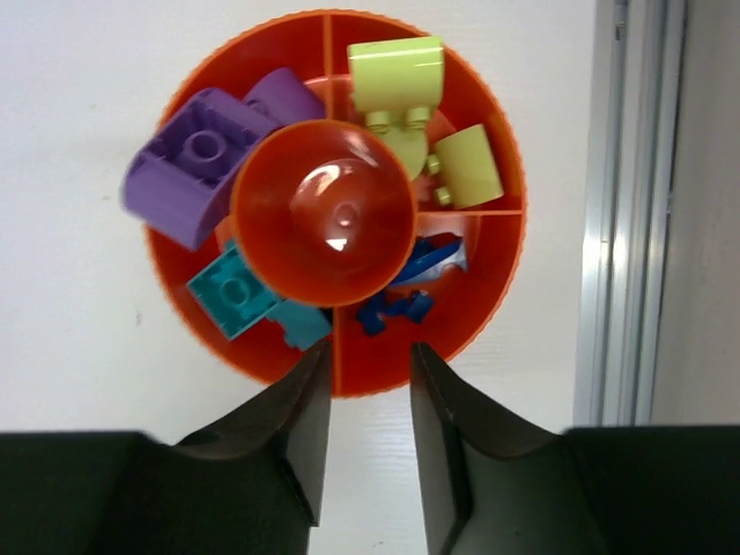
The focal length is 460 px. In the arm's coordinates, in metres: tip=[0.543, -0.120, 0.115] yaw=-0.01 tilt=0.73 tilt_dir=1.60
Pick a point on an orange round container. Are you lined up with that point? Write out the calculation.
Orange round container: at (309, 41)
Going straight down, the gripper lands at: (376, 302)
Error right in the picture ≈ -0.026 m
Error up in the picture ≈ 0.113 m
Picture right, in the arm's axes = (cos(yaw), sin(yaw)) = (cos(-0.01), sin(-0.01)) = (1.000, -0.010)
Picture up, in the arm's axes = (-sin(yaw), cos(yaw)) = (0.010, 1.000)
Move = error right * picture right + error up * picture up = -0.026 * (1.000, -0.010) + 0.113 * (0.010, 1.000) = (-0.025, 0.113) m
Goal = tip + move = (0.543, -0.120) + (-0.025, 0.113) = (0.518, -0.007) m
Distance to move = sqrt((-0.025)^2 + 0.113^2) = 0.116 m
Lined up (within 0.02 m)? 0.116 >= 0.02, so no
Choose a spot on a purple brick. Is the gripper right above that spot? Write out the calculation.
Purple brick: at (178, 184)
Going straight down, the gripper lands at: (376, 302)
Error right in the picture ≈ -0.068 m
Error up in the picture ≈ 0.054 m
Picture right, in the arm's axes = (cos(yaw), sin(yaw)) = (cos(-0.01), sin(-0.01)) = (1.000, -0.010)
Picture up, in the arm's axes = (-sin(yaw), cos(yaw)) = (0.010, 1.000)
Move = error right * picture right + error up * picture up = -0.068 * (1.000, -0.010) + 0.054 * (0.010, 1.000) = (-0.067, 0.055) m
Goal = tip + move = (0.543, -0.120) + (-0.067, 0.055) = (0.476, -0.065) m
Distance to move = sqrt((-0.067)^2 + 0.055^2) = 0.087 m
Lined up (within 0.02 m)? 0.087 >= 0.02, so no
